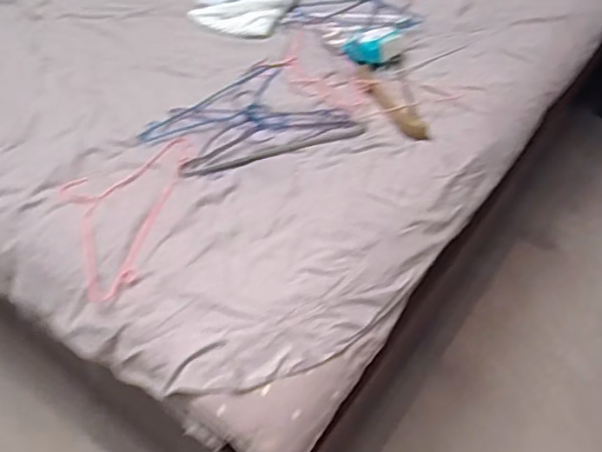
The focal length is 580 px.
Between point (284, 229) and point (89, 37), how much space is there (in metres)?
0.80

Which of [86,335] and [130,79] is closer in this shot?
[86,335]

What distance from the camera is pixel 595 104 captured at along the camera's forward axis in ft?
6.32

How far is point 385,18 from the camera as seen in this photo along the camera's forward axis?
1.52 meters

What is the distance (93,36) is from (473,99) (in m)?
0.94

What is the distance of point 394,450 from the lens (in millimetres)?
1422

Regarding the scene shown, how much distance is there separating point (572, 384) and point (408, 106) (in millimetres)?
789

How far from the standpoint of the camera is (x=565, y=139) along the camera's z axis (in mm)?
1931

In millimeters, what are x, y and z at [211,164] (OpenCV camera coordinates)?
(-178, -122, 1156)

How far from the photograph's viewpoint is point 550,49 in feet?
4.95

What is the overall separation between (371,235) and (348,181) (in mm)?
136

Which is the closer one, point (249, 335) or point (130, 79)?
point (249, 335)

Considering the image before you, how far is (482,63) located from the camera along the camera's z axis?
1.37 m

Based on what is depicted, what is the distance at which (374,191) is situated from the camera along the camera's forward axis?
3.687 feet

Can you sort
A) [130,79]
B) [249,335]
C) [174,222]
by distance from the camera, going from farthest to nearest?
[130,79] → [174,222] → [249,335]

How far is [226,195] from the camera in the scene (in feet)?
3.59

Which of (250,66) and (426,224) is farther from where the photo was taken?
(250,66)

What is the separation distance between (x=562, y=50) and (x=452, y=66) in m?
0.35

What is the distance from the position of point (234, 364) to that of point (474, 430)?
0.75 meters

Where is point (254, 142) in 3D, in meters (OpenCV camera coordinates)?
(-0.093, -0.168, 1.177)

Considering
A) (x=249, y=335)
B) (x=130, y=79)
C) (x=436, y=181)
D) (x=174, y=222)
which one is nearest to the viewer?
(x=249, y=335)

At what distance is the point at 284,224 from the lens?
1045 mm

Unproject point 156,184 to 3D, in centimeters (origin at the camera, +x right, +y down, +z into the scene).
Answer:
(-27.7, -7.9, 111.4)
